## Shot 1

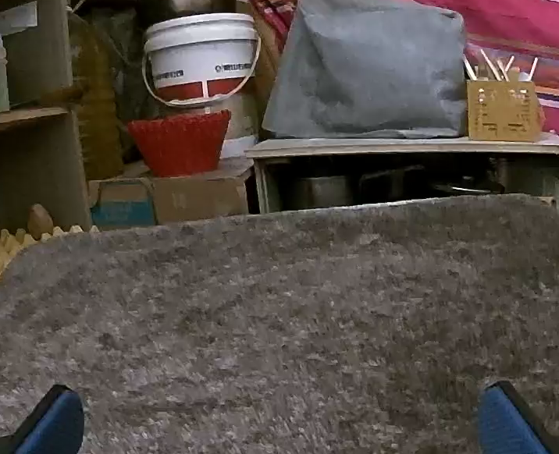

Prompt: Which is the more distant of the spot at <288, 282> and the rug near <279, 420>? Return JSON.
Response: {"result": "spot at <288, 282>"}

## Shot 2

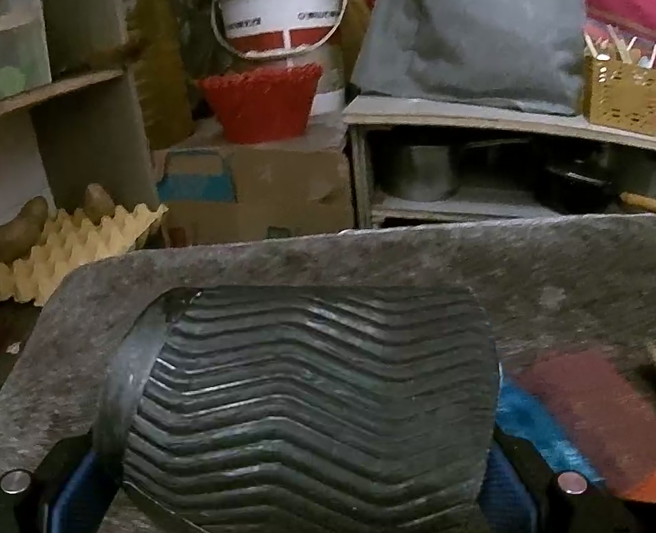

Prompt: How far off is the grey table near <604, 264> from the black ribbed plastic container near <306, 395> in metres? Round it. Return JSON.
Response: {"result_m": 0.38}

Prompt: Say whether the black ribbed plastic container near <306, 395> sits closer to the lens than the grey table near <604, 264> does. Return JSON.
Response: {"result": true}

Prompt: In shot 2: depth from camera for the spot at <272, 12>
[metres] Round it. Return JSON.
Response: {"result_m": 0.77}

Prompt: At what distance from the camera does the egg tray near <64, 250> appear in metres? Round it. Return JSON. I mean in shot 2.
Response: {"result_m": 0.60}

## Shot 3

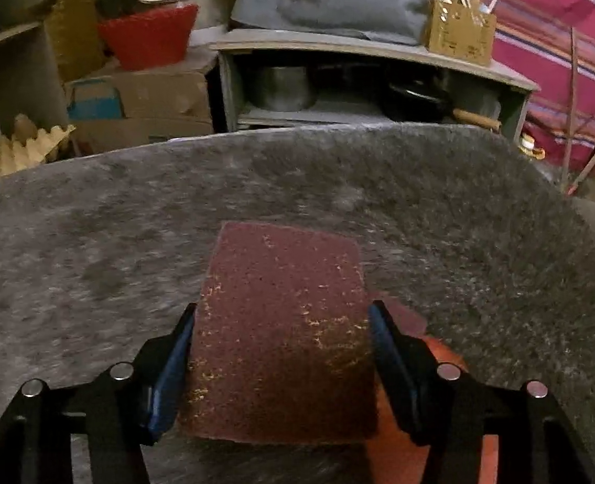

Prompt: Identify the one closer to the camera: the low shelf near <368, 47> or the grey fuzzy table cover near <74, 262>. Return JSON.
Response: {"result": "grey fuzzy table cover"}

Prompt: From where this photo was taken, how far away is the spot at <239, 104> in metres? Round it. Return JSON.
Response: {"result_m": 0.72}

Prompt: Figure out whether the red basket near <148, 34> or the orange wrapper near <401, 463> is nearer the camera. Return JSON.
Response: {"result": "orange wrapper"}

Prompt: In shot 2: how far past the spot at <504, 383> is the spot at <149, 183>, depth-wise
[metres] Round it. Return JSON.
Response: {"result_m": 0.49}

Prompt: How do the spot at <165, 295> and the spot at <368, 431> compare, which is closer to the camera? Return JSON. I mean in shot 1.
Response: {"result": "spot at <368, 431>"}

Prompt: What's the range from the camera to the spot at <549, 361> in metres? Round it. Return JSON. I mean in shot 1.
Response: {"result_m": 0.26}

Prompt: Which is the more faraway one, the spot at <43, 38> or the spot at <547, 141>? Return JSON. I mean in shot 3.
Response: {"result": "spot at <547, 141>"}

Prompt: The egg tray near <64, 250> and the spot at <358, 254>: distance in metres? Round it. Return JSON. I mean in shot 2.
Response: {"result_m": 0.50}

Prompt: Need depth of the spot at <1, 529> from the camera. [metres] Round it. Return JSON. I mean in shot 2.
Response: {"result_m": 0.05}

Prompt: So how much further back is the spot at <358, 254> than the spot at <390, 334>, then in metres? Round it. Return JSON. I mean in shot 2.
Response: {"result_m": 0.28}

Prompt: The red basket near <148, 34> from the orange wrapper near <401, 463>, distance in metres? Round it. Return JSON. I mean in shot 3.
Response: {"result_m": 0.73}

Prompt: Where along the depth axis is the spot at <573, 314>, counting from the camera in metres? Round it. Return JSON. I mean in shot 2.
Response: {"result_m": 0.29}

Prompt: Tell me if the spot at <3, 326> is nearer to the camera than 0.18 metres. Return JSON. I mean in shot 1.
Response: {"result": false}

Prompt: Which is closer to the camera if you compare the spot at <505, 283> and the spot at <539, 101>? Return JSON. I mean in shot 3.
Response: {"result": "spot at <505, 283>"}

